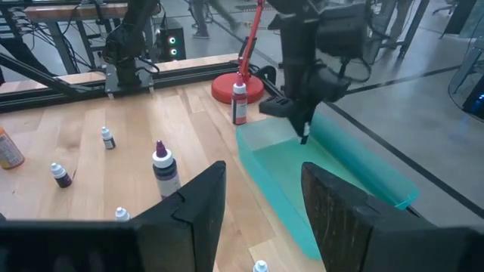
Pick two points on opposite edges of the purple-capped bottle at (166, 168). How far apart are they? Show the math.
Real span ≈ 3.2 cm
Opposite edges: (154, 171), (176, 166)
Span in the image = √((176 − 154)² + (171 − 166)²) = 23 px
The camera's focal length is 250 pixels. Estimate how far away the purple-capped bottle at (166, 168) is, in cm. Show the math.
Distance = focal length × real span / span in the image = 250 × 3.2 / 23 = 34.8 cm
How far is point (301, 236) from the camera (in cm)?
33.4
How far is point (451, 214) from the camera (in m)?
1.357
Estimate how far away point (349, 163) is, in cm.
45.9
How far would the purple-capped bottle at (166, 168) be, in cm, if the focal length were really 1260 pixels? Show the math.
Distance = focal length × real span / span in the image = 1260 × 3.2 / 23 = 175.3 cm
